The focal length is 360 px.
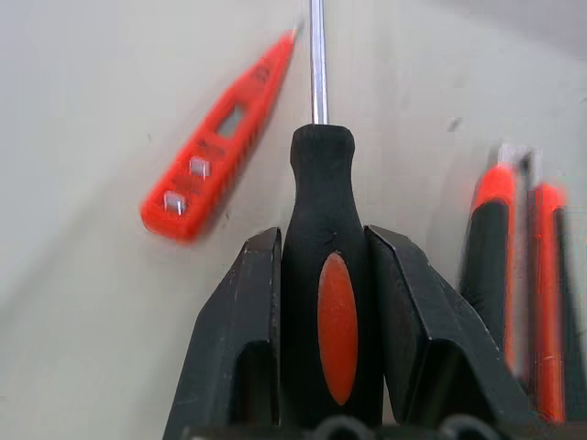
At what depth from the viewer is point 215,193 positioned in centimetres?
10.5

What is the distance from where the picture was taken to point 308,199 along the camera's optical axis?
0.296 feet

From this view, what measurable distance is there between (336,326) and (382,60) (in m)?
0.116

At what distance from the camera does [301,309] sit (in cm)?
7.7

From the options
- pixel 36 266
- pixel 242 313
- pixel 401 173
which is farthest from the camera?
pixel 401 173

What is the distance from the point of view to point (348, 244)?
0.276 feet

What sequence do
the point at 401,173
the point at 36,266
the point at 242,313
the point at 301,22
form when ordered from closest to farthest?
the point at 242,313
the point at 36,266
the point at 401,173
the point at 301,22

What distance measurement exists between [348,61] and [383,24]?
32mm

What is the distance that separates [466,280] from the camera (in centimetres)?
10.2

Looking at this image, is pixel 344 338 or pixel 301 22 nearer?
pixel 344 338

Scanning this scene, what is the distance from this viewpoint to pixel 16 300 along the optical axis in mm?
90

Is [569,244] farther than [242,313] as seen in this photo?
Yes

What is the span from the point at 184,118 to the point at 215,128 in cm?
1.1

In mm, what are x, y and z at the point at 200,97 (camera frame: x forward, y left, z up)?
(121, 31, 42)

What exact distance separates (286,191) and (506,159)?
8.1 centimetres

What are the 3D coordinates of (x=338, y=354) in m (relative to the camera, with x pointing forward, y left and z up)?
(0.073, -0.009, -0.027)

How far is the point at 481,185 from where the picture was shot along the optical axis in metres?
0.123

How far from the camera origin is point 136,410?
8.3 centimetres

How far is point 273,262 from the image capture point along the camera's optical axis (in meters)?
0.076

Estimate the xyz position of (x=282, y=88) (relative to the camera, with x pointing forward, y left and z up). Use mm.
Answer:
(132, 4, 49)

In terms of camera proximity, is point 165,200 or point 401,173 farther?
point 401,173

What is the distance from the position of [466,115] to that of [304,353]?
0.376 ft

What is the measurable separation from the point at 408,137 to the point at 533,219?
48 millimetres
